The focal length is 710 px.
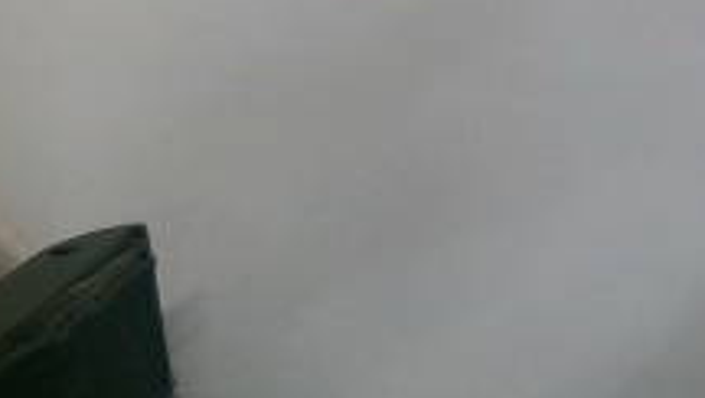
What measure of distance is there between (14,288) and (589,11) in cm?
10.2

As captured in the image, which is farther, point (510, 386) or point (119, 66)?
point (119, 66)

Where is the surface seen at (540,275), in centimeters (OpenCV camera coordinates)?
(2.8, 1.1, 10.2)

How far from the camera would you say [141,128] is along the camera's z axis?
12.2cm

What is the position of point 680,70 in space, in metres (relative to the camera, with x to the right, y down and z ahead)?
(0.057, -0.022, 0.119)

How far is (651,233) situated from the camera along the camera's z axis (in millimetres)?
104

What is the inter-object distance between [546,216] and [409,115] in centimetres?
2.8

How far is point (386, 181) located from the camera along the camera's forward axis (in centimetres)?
11.3

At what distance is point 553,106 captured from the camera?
0.384 ft

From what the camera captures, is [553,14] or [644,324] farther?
[553,14]

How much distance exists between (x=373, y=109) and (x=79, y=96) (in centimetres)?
4.9

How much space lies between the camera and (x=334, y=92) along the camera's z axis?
122 millimetres

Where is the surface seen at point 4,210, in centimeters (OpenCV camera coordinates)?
(-5.2, 0.2, 11.6)

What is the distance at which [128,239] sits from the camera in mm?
86

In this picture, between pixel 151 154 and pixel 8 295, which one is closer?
pixel 8 295

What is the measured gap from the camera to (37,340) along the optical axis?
6.6 centimetres

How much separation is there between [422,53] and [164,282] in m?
0.057

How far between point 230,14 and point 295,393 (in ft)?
0.229

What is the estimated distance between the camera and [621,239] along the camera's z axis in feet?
0.341

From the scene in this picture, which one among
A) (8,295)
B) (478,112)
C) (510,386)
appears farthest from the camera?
(478,112)

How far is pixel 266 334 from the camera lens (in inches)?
4.02

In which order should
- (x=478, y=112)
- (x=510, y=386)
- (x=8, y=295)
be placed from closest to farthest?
1. (x=8, y=295)
2. (x=510, y=386)
3. (x=478, y=112)
